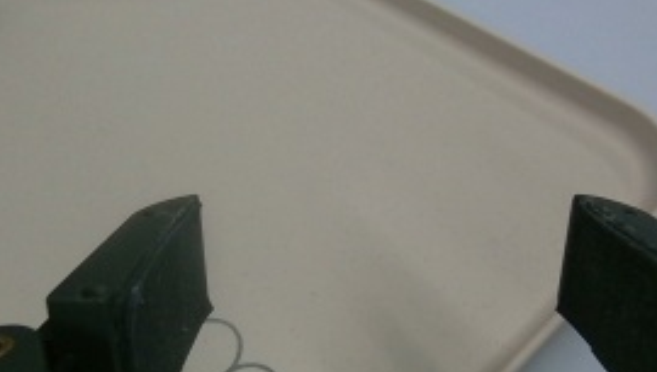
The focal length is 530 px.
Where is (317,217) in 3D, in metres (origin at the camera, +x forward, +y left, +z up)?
(0.199, 0.004, -0.012)

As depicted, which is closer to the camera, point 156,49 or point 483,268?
point 483,268

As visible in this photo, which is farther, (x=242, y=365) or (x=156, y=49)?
(x=156, y=49)

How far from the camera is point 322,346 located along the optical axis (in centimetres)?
16.7

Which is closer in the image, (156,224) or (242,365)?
(156,224)

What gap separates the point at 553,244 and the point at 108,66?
230 mm

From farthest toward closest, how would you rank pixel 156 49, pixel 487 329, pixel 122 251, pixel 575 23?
pixel 156 49
pixel 575 23
pixel 487 329
pixel 122 251

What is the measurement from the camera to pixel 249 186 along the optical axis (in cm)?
21.4

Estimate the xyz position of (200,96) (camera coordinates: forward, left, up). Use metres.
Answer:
(0.253, 0.060, 0.042)

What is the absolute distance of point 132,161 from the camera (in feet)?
0.765

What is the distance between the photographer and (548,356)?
0.506ft

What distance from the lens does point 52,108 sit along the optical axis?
0.869ft

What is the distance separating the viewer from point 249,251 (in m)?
0.195

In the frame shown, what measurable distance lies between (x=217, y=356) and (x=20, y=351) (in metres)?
0.112

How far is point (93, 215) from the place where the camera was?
0.715 feet

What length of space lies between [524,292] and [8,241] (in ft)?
0.651

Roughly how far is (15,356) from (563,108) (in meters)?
0.203

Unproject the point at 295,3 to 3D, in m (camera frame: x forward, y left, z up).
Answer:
(0.287, 0.017, 0.097)

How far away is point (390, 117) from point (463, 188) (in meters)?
0.048

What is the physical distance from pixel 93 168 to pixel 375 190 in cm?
12.4

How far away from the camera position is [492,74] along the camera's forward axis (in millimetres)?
229

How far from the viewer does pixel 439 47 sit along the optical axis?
0.246m

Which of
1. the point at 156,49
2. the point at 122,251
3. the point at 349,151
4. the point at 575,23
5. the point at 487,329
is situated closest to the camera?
the point at 122,251
